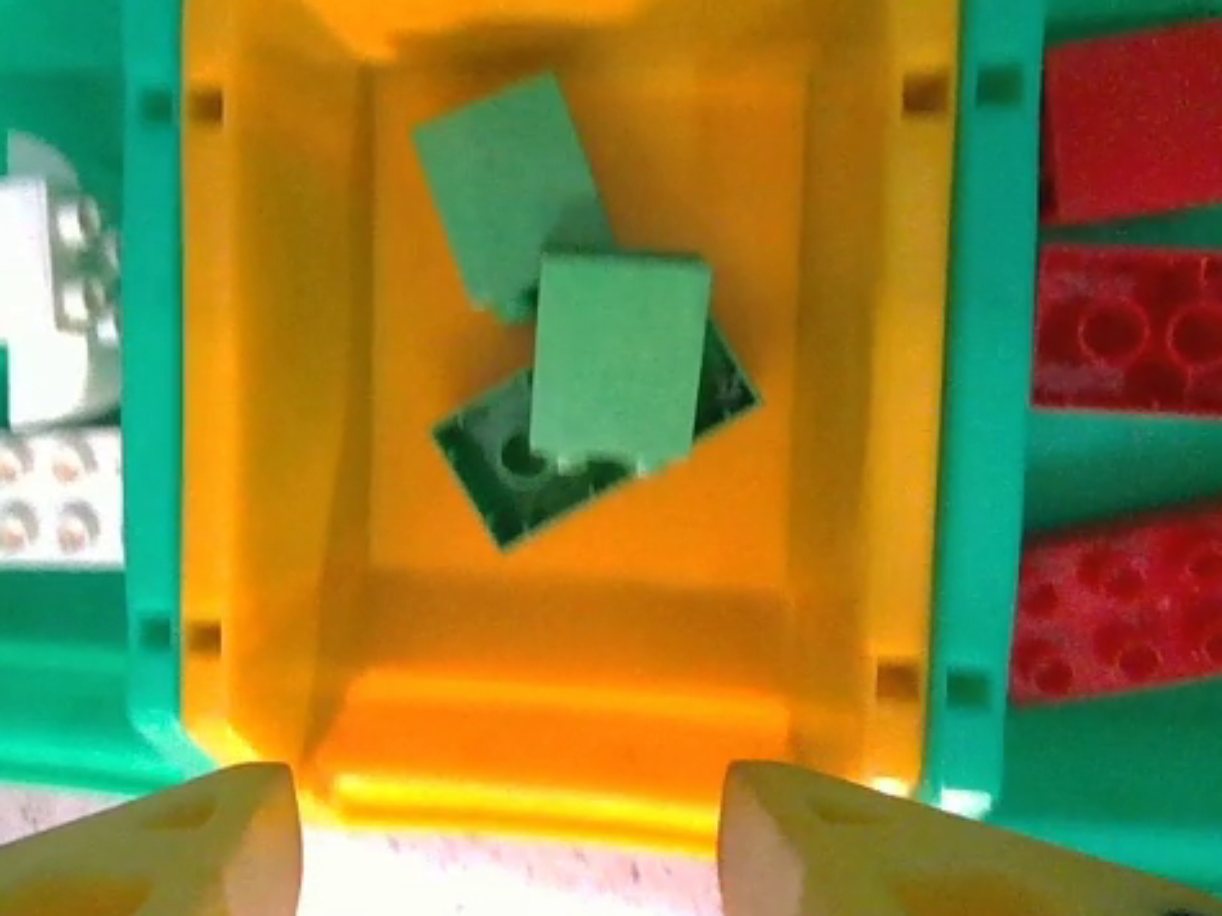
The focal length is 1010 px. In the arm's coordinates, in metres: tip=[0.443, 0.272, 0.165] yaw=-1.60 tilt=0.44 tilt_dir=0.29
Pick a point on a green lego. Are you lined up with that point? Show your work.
Green lego: pixel (508, 173)
Where the gripper would land: (596, 563)
Error right in the picture: about -0.015 m
Error up in the picture: about 0.084 m
Picture right, in the arm's axes = (cos(yaw), sin(yaw)) = (cos(-1.60), sin(-1.60)) = (-0.029, -1.000)
Picture up, in the arm's axes = (-sin(yaw), cos(yaw)) = (1.000, -0.029)
Move = error right * picture right + error up * picture up = -0.015 * (-0.029, -1.000) + 0.084 * (1.000, -0.029) = (0.084, 0.013) m
New position = tip + move = (0.443, 0.272) + (0.084, 0.013) = (0.527, 0.285) m
Distance to move = sqrt(0.084^2 + 0.013^2) = 0.085 m
Lined up (within 0.02 m)? 0.085 >= 0.02, so no
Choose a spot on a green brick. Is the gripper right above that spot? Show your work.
Green brick: pixel (623, 315)
Where the gripper would land: (596, 563)
Error right in the picture: about 0.007 m
Error up in the picture: about 0.054 m
Picture right, in the arm's axes = (cos(yaw), sin(yaw)) = (cos(-1.60), sin(-1.60)) = (-0.029, -1.000)
Picture up, in the arm's axes = (-sin(yaw), cos(yaw)) = (1.000, -0.029)
Move = error right * picture right + error up * picture up = 0.007 * (-0.029, -1.000) + 0.054 * (1.000, -0.029) = (0.054, -0.009) m
New position = tip + move = (0.443, 0.272) + (0.054, -0.009) = (0.497, 0.263) m
Distance to move = sqrt(0.054^2 + (-0.009)^2) = 0.055 m
Lined up (within 0.02 m)? 0.055 >= 0.02, so no
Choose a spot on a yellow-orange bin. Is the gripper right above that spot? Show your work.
Yellow-orange bin: pixel (742, 29)
Where the gripper would land: (596, 563)
Error right in the picture: about 0.031 m
Error up in the picture: about 0.110 m
Picture right, in the arm's axes = (cos(yaw), sin(yaw)) = (cos(-1.60), sin(-1.60)) = (-0.029, -1.000)
Picture up, in the arm's axes = (-sin(yaw), cos(yaw)) = (1.000, -0.029)
Move = error right * picture right + error up * picture up = 0.031 * (-0.029, -1.000) + 0.110 * (1.000, -0.029) = (0.109, -0.034) m
New position = tip + move = (0.443, 0.272) + (0.109, -0.034) = (0.552, 0.238) m
Distance to move = sqrt(0.109^2 + (-0.034)^2) = 0.114 m
Lined up (within 0.02 m)? 0.114 >= 0.02, so no
